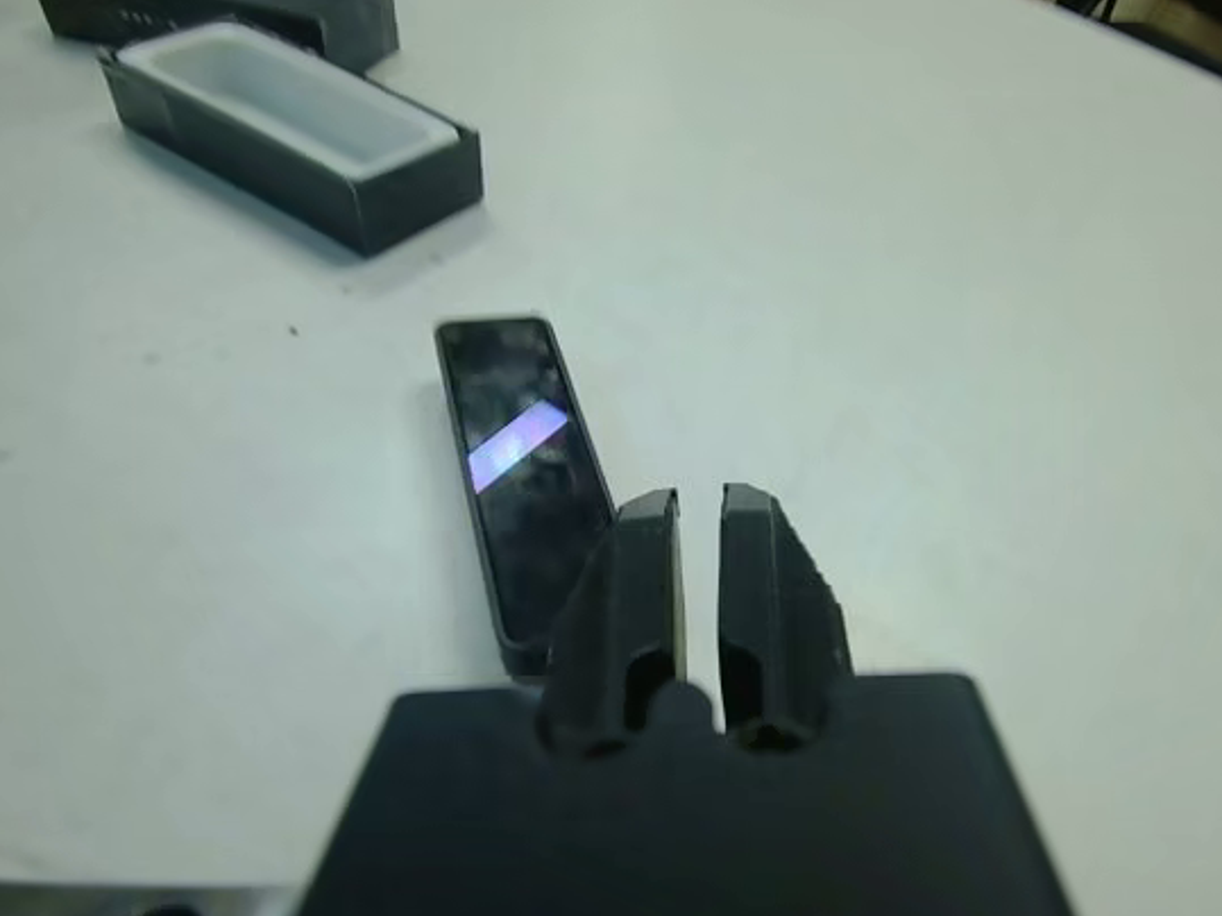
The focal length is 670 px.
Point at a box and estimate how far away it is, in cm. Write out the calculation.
Position in the image: (275, 98)
Endpoints: (122, 49), (455, 209)
Span in pixels = √((455 − 122)² + (209 − 49)²) = 369 px
True span ≈ 10.8 cm
Depth = focal length × true span ÷ span in pixels = 670 × 10.8 ÷ 369 = 19.6 cm
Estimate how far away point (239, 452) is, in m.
0.145
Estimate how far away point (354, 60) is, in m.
0.242
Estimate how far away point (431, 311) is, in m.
0.184
